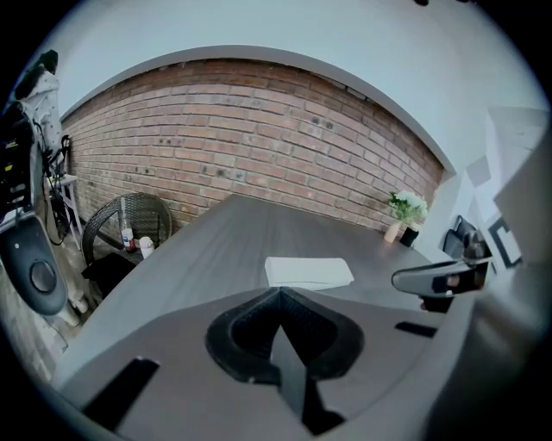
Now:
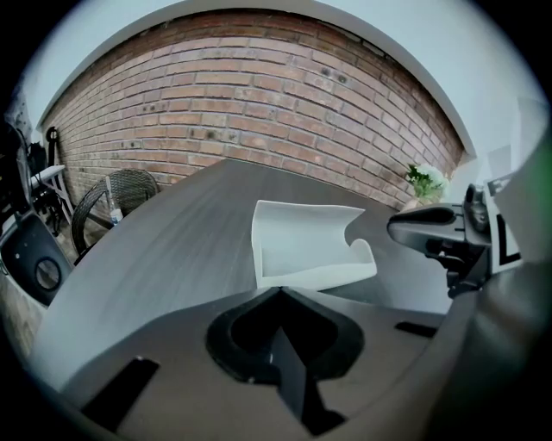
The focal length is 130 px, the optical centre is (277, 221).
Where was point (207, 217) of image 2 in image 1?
[230, 245]
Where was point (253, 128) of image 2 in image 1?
[256, 169]
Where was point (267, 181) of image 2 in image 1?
[269, 215]
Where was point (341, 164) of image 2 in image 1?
[329, 197]
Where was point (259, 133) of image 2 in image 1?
[261, 173]
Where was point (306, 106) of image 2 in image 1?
[300, 151]
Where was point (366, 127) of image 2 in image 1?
[350, 165]
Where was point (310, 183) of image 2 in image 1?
[304, 215]
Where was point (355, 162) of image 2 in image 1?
[342, 195]
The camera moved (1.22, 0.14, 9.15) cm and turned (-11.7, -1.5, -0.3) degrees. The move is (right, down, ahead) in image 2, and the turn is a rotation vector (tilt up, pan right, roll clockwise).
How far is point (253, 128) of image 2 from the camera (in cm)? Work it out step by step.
Same point in image 1: (256, 169)
Lens distortion: too large to triangulate
Depth ≈ 44.1 cm
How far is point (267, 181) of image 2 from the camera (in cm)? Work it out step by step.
Same point in image 1: (269, 215)
Lens distortion: small
Corrected for the turn = (269, 215) rotated by (11.7, 1.5, 0.3) degrees = (272, 188)
Shift in y = 188 - 181 = 7 px, too small to triangulate
Depth ≈ 37.1 cm
